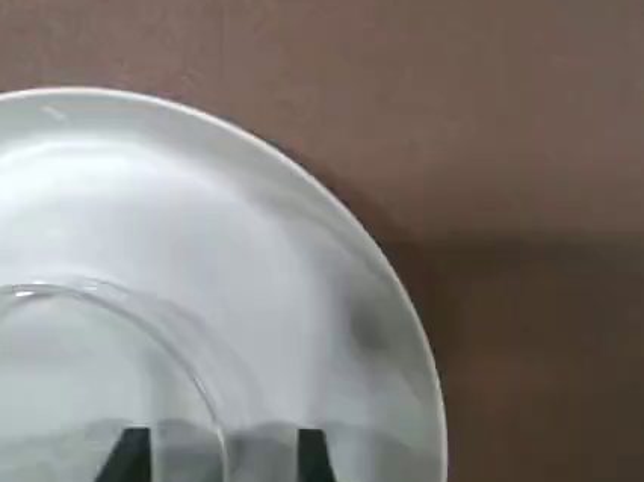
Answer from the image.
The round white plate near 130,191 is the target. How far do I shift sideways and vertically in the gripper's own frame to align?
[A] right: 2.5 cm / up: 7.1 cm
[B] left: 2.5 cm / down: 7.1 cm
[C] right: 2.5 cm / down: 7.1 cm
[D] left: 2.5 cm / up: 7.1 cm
[D] left: 2.5 cm / up: 7.1 cm
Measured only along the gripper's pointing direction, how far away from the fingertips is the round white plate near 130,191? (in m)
0.008 m
